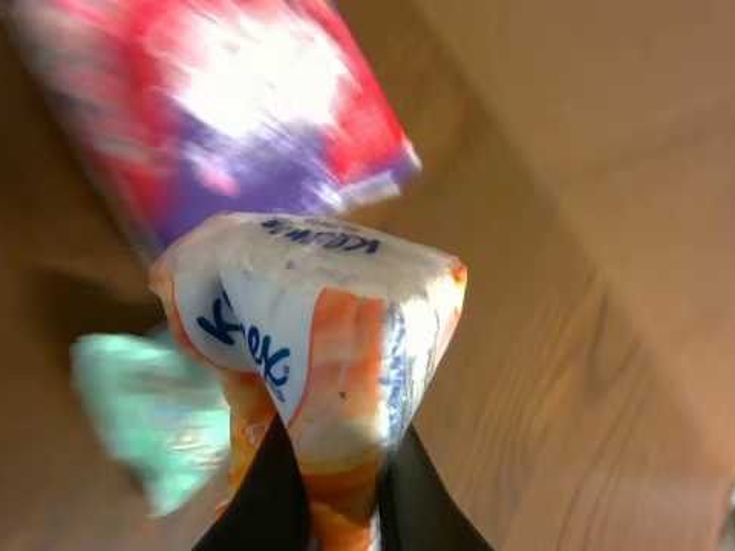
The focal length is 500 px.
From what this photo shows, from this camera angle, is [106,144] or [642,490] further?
[642,490]

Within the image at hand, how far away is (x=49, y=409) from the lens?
18.0cm

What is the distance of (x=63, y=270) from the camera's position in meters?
0.190

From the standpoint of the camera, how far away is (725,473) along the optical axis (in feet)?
1.667

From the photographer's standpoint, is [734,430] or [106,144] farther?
[734,430]

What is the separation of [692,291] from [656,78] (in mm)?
197

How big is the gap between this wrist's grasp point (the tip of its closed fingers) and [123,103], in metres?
0.135

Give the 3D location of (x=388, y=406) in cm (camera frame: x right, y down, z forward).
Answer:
(0.3, 1.9, 7.1)

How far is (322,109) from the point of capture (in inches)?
8.32

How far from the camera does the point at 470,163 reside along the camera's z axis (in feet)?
1.165

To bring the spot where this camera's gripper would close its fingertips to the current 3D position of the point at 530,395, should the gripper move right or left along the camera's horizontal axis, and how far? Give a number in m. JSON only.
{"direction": "right", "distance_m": 0.118}

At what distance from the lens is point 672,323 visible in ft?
1.552

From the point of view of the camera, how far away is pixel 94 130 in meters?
0.161

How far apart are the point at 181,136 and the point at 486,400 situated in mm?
243

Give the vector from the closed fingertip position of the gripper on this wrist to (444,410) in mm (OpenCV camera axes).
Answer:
(52, 46, 205)

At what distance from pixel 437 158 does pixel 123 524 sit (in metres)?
0.269

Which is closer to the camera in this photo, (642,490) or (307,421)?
(307,421)

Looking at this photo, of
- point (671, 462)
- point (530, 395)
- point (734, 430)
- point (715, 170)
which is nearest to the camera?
point (530, 395)

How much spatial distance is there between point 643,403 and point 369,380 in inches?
17.57

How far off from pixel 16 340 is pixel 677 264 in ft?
1.542

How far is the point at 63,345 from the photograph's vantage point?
18.6 cm

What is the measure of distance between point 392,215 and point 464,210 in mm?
65

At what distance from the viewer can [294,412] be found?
2.85 inches

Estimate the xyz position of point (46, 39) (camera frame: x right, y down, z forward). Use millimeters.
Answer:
(-106, -78, 155)

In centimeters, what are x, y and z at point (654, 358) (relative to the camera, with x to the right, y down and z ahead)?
(25.7, 7.5, 46.3)

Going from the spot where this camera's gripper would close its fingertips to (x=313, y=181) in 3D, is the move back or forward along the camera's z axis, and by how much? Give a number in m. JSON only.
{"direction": "forward", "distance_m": 0.110}

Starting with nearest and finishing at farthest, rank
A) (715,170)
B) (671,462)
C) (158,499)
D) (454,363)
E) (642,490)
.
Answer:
(158,499) → (454,363) → (715,170) → (642,490) → (671,462)
